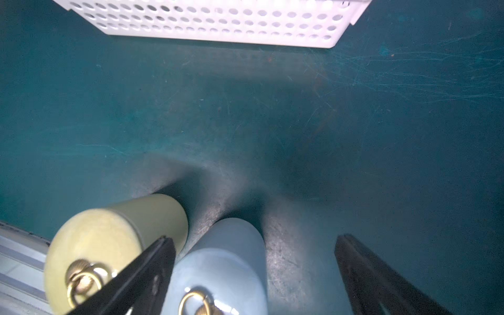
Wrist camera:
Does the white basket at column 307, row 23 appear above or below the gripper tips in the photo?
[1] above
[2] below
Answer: 1
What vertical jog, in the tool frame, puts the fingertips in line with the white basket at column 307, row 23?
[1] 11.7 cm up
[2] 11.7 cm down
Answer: 1
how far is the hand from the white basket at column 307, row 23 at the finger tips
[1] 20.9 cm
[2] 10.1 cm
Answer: 1
